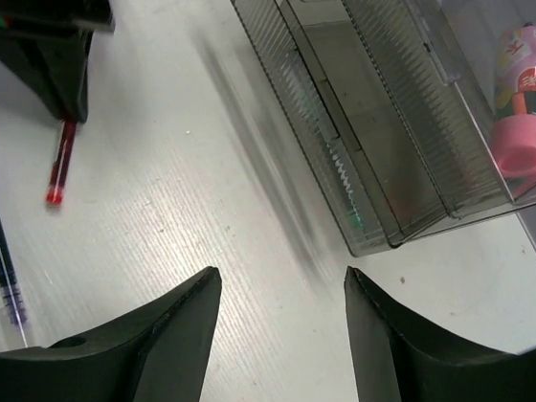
What's the sideways correction so the jaws line up with the pink tube at 522,104 (inches)?
right: 7.1
Point to a dark pen.
6,273
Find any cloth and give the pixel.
cloth not visible
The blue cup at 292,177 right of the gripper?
no blue cup in view
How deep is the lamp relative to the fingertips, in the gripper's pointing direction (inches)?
can't see any lamp
